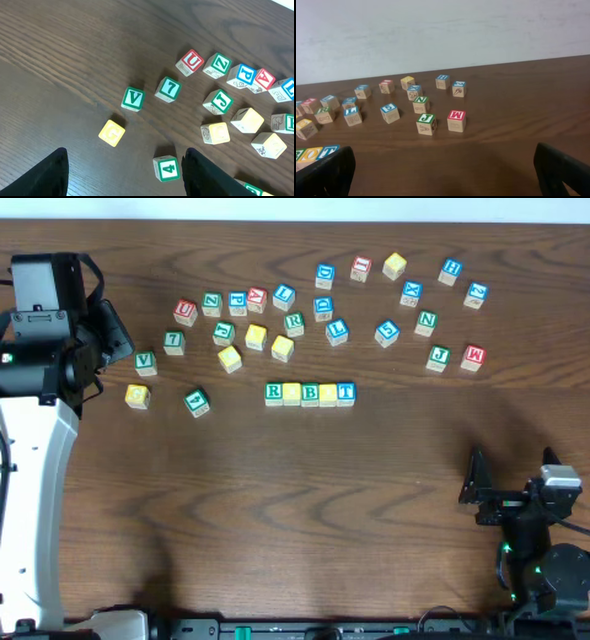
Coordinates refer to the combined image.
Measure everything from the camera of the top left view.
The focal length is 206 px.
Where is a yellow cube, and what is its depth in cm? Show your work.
Pixel: (111, 132)
Endpoints: (103, 126), (121, 138)
Size in the image = √((121 − 103)² + (138 − 126)²) = 22 px
Physical size ≈ 3.2 cm
Depth = focal length × physical size ÷ size in the image = 206 × 3.2 ÷ 22 = 30.0 cm
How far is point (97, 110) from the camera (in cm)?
33.9
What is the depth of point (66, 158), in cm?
9.4
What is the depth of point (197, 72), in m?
0.368
